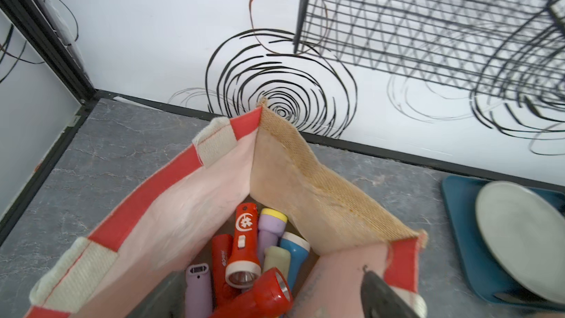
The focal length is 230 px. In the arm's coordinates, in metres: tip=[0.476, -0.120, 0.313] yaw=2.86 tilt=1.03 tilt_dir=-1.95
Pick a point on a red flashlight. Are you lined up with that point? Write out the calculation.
Red flashlight: pixel (267, 301)
Spot straight below the gripper: (246, 292)
Error right in the picture ≈ 0.022 m
Error up in the picture ≈ -0.008 m
Picture right, in the arm's axes = (cos(yaw), sin(yaw)) = (cos(2.86), sin(2.86)) = (-0.961, 0.278)
Picture up, in the arm's axes = (-sin(yaw), cos(yaw)) = (-0.278, -0.961)
Move = error right × picture right + error up × picture up = 0.022 × (-0.961, 0.278) + (-0.008) × (-0.278, -0.961) = (-0.019, 0.014) m
Target = tip + move = (0.476, -0.120) + (-0.019, 0.014) = (0.457, -0.106) m
Distance to move = √((-0.019)² + 0.014²) = 0.024 m
Lined up (within 0.02 m)? 0.024 ≥ 0.02, so no
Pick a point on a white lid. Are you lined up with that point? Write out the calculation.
White lid: pixel (287, 235)
Spot straight below the gripper: (246, 292)
Error right in the picture ≈ 0.063 m
Error up in the picture ≈ 0.073 m
Picture right, in the arm's axes = (cos(yaw), sin(yaw)) = (cos(2.86), sin(2.86)) = (-0.961, 0.278)
Picture up, in the arm's axes = (-sin(yaw), cos(yaw)) = (-0.278, -0.961)
Move = error right × picture right + error up × picture up = 0.063 × (-0.961, 0.278) + 0.073 × (-0.278, -0.961) = (-0.081, -0.053) m
Target = tip + move = (0.476, -0.120) + (-0.081, -0.053) = (0.395, -0.173) m
Distance to move = √((-0.081)² + (-0.053)²) = 0.097 m
Lined up (within 0.02 m)? 0.097 ≥ 0.02, so no
